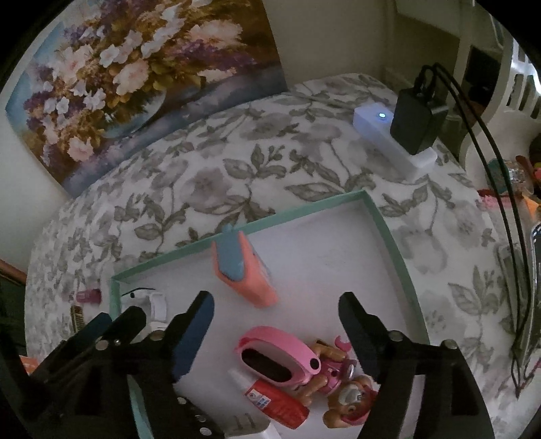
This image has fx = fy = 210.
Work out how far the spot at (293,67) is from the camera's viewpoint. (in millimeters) approx. 300 mm
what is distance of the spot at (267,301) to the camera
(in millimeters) approx. 153 mm
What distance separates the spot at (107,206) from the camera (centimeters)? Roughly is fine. approx. 29 cm
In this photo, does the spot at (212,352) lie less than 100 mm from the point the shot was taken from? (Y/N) N
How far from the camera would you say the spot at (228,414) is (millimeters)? approx. 139 mm
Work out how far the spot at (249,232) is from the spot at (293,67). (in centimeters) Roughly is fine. approx. 35 cm
